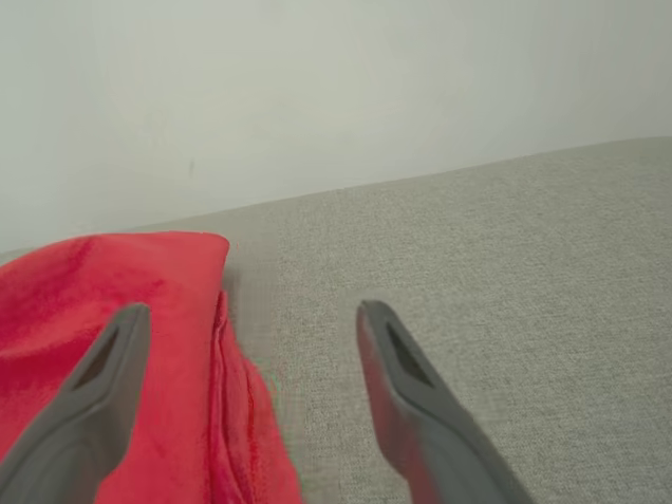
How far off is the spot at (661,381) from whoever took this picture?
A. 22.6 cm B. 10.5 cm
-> A. 22.6 cm
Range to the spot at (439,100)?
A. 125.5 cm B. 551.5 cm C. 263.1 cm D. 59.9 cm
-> D. 59.9 cm
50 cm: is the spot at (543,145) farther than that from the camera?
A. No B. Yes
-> B. Yes
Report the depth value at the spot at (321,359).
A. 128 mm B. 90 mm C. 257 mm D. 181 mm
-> C. 257 mm
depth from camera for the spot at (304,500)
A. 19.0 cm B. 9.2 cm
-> A. 19.0 cm
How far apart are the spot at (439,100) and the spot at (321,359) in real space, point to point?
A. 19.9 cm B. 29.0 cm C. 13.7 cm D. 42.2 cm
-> D. 42.2 cm
